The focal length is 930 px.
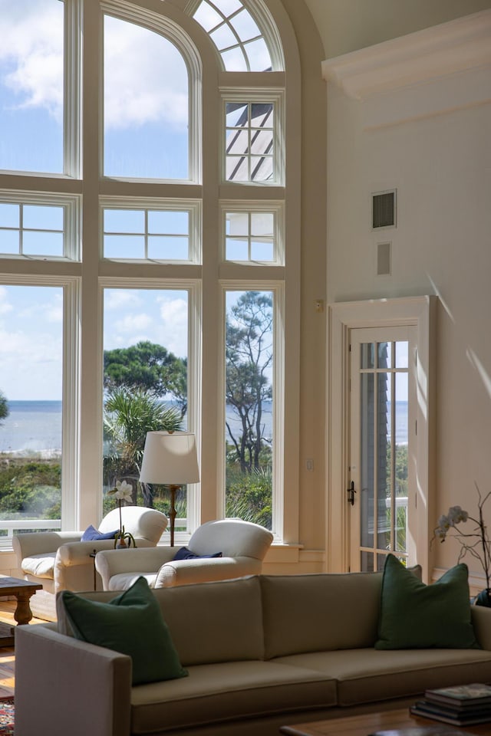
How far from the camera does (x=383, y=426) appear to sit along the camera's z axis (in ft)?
24.4

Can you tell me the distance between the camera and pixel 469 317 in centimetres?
686

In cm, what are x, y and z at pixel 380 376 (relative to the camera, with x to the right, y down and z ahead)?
(109, 7, 748)

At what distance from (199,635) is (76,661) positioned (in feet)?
2.36

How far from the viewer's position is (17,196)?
7.76 m

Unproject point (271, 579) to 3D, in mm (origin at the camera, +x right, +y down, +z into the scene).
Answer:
(130, 1036, 4543)

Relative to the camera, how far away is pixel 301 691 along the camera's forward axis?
3920 millimetres

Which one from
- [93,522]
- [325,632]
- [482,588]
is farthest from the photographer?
[93,522]

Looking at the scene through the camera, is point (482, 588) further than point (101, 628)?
Yes

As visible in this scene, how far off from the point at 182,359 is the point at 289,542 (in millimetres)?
1805

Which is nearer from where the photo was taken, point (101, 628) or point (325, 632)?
point (101, 628)

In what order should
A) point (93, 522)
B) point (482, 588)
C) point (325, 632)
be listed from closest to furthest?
1. point (325, 632)
2. point (482, 588)
3. point (93, 522)

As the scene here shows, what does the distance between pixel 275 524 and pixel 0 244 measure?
10.8 ft

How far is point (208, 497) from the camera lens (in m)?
7.83

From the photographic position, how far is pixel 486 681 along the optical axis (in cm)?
429

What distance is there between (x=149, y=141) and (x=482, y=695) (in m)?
5.85

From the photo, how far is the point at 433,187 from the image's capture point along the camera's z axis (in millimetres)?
7117

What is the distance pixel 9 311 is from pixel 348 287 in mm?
2841

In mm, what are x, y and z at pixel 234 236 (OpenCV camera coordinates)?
(-96, -1141, 8039)

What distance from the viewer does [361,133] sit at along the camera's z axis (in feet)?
25.1

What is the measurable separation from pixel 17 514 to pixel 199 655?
13.1ft

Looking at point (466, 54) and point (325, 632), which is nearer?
point (325, 632)

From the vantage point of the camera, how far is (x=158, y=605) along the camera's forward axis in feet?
13.1
